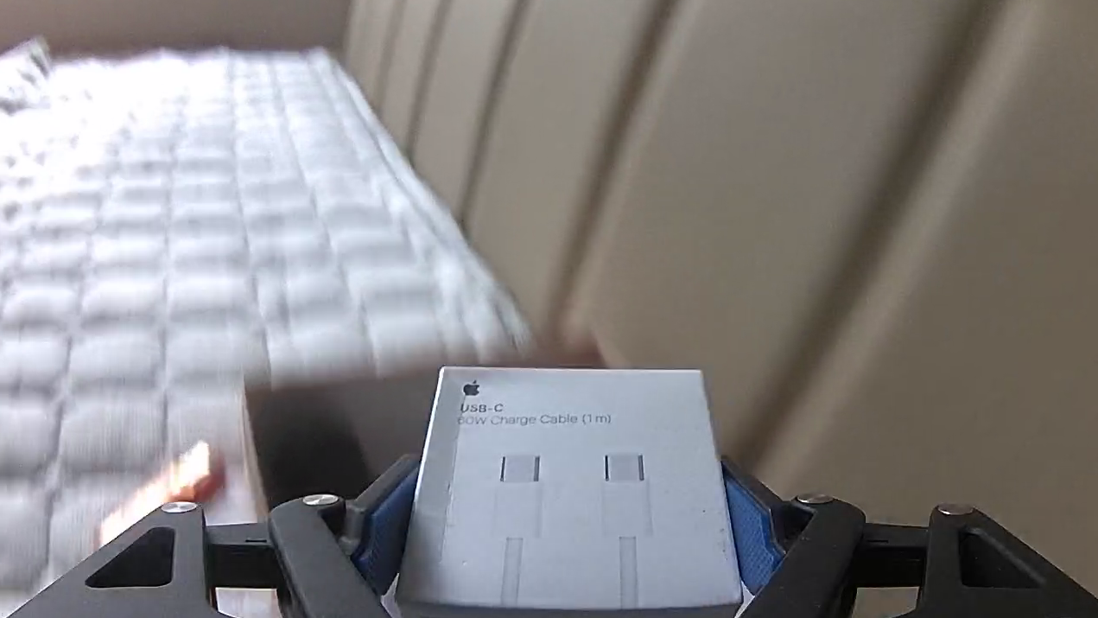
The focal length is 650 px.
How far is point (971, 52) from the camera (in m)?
0.199
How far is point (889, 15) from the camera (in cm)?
22.8
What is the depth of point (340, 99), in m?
0.876
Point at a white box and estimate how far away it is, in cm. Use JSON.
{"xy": [568, 507], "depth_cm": 11.9}
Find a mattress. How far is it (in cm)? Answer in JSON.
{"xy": [98, 246], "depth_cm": 43.5}
